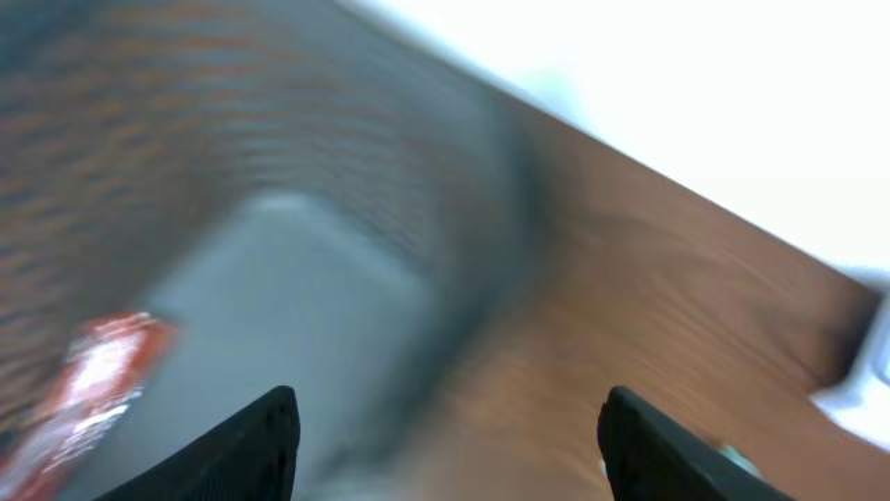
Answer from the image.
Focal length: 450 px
> How far forward along the gripper's pointing direction does the red-orange foil packet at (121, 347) sit relative to the gripper's fingertips?
9.2 inches
> Need the left-right offset of the red-orange foil packet wrt the fingertips.
left: 10.9 inches
